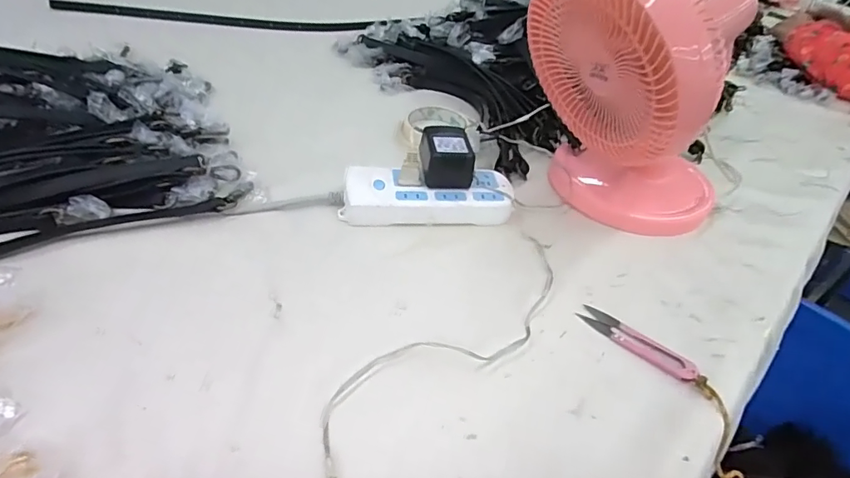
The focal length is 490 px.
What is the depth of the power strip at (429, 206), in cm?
54.2
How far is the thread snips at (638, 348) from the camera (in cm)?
42.7
